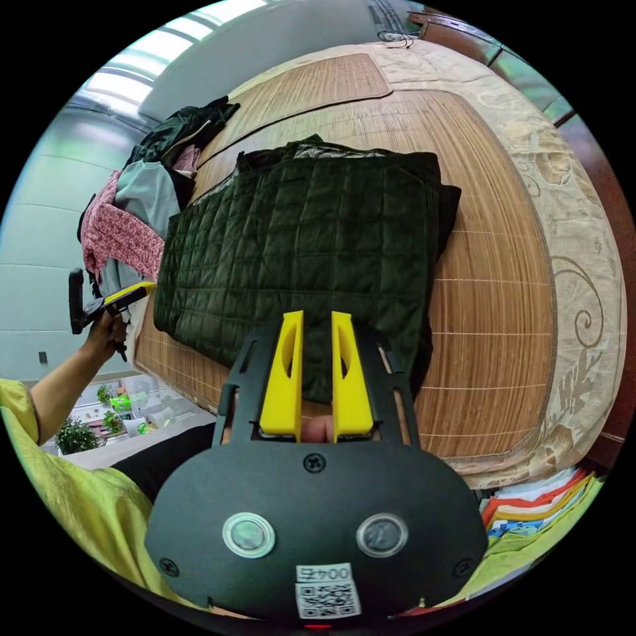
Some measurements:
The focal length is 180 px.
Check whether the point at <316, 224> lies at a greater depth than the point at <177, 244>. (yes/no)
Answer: No
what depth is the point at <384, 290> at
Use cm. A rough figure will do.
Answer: Roughly 17cm.
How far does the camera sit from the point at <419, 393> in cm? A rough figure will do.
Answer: I'd estimate 18cm.
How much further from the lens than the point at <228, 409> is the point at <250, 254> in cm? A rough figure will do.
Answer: It's 17cm farther away.
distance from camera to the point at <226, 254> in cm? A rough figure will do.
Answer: Looks like 26cm.
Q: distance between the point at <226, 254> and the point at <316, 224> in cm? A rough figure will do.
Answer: The distance is about 15cm.
